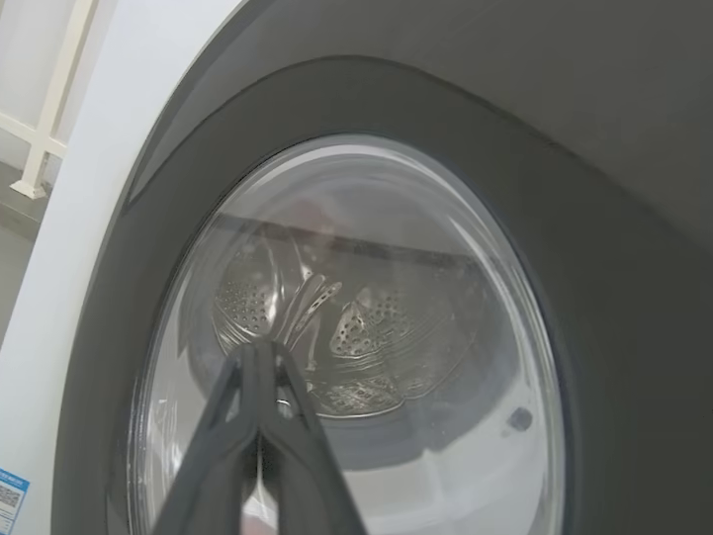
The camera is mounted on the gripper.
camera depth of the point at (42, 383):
16.9 in.
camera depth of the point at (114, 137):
15.0 in.
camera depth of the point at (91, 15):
35.1 in.
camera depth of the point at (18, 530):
18.6 in.
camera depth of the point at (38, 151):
38.7 in.
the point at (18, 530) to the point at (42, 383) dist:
8.4 in.
